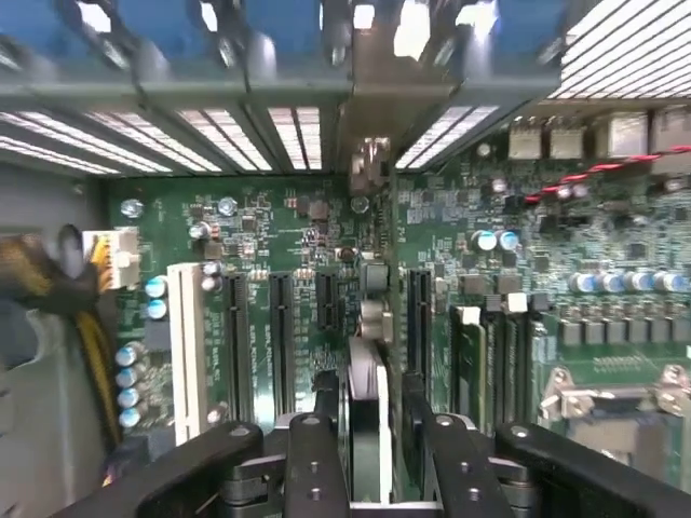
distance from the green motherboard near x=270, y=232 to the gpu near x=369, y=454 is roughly 10.6 cm
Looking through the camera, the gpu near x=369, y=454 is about 11.5 cm away.
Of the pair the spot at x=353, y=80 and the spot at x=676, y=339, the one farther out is the spot at x=676, y=339.
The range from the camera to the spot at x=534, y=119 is 17.1 cm.
